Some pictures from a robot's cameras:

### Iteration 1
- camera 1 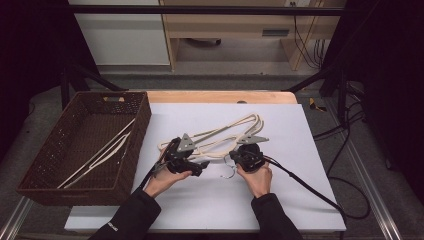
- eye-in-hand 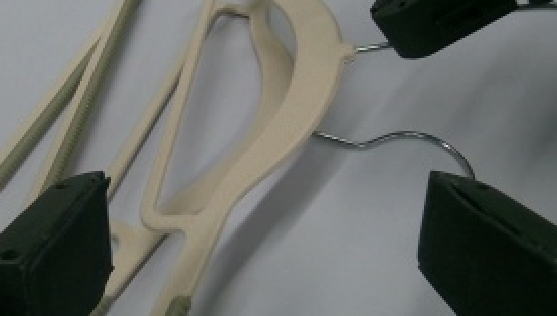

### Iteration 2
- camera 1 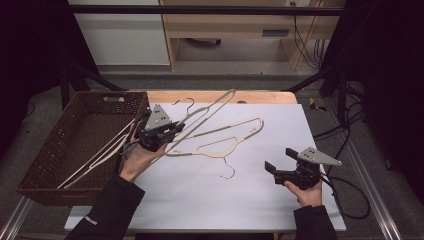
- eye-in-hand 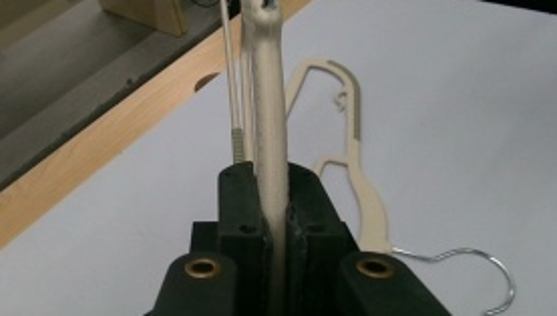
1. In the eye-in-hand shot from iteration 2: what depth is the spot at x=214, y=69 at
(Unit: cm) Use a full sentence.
The z-distance from the camera to the spot at x=214, y=69 is 54 cm.
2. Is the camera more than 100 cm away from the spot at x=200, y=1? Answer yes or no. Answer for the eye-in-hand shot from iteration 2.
yes
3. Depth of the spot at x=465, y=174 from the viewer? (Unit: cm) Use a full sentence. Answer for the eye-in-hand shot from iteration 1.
The spot at x=465, y=174 appears at a camera distance of 20 cm.
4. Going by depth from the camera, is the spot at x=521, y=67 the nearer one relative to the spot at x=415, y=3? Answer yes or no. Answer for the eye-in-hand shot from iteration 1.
no
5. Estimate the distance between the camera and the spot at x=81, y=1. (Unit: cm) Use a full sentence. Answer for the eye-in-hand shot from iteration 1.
From where the picture was taken, the spot at x=81, y=1 is about 26 cm away.
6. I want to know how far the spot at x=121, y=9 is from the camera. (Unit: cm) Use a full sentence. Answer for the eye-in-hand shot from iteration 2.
The spot at x=121, y=9 appears at a camera distance of 187 cm.
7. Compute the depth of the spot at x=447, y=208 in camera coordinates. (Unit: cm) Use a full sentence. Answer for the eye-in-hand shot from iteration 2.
The camera is separated from the spot at x=447, y=208 by 34 cm.
